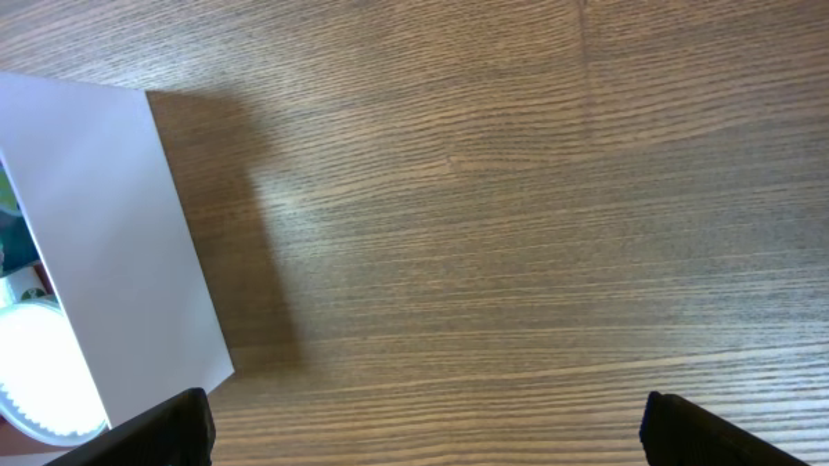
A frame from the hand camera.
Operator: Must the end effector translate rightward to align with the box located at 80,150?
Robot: no
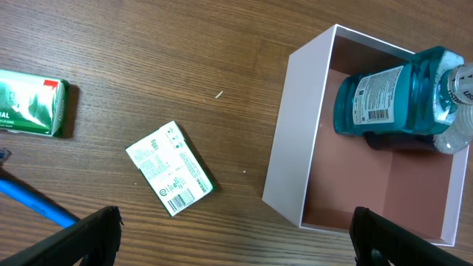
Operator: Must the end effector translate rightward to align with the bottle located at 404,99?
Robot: yes
